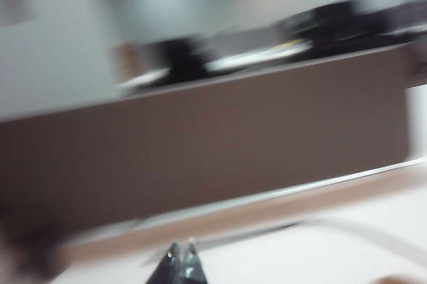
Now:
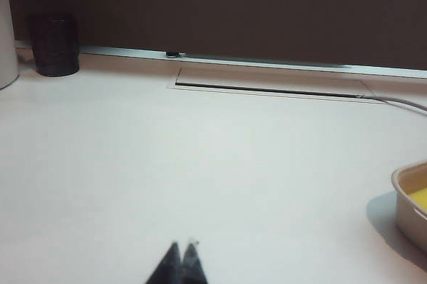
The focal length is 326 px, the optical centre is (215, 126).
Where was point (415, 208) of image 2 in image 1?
out of view
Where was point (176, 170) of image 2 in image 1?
out of view
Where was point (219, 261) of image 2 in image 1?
out of view
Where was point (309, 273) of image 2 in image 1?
out of view
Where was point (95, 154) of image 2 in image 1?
out of view
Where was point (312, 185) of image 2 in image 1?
out of view
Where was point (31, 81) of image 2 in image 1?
out of view
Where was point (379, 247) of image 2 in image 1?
out of view
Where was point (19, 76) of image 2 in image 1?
out of view
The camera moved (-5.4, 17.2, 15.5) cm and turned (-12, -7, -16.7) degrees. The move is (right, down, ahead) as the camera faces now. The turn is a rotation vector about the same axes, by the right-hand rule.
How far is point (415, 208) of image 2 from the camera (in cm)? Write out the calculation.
Same point in image 1: out of view, so can't triangulate
Depth by eye: about 27.7 cm
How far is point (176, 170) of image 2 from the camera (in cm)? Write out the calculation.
Same point in image 1: out of view, so can't triangulate
Depth by eye: about 37.3 cm
